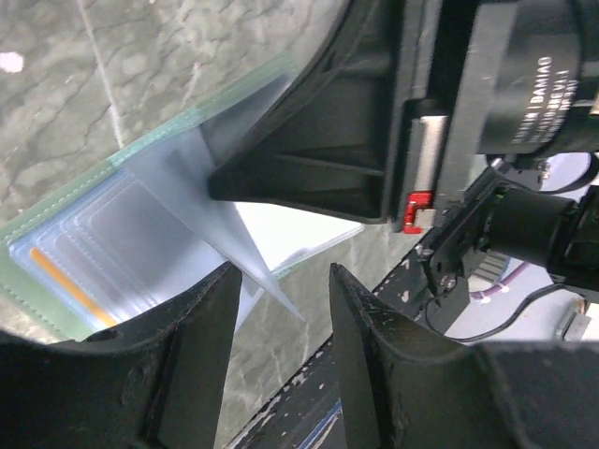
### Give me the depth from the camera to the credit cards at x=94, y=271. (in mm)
156 millimetres or so.

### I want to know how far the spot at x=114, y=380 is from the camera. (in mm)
I'd say 63 millimetres.

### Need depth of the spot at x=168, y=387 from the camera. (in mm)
86 millimetres from the camera.

